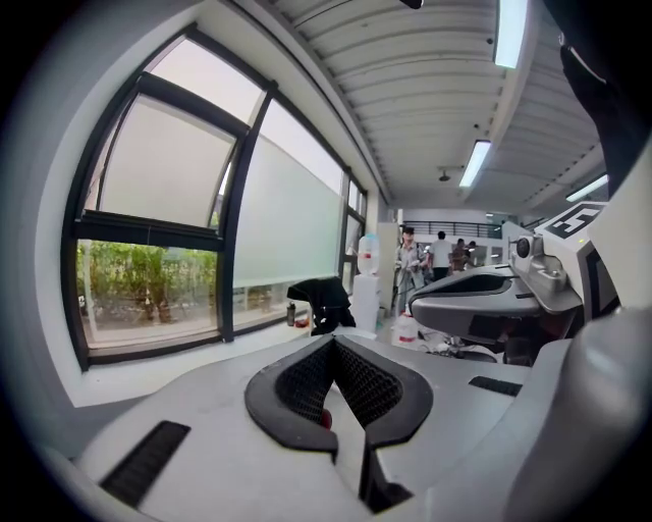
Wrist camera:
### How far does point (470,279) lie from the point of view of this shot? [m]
0.116 meters or so.

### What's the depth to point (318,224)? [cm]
Depth: 178.0 centimeters.

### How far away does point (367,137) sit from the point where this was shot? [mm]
Roughly 1805 millimeters.

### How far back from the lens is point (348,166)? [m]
Estimated at 2.209 meters.

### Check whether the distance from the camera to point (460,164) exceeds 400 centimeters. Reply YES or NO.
NO

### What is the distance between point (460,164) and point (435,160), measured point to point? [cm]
Straight line: 45.1 centimeters.

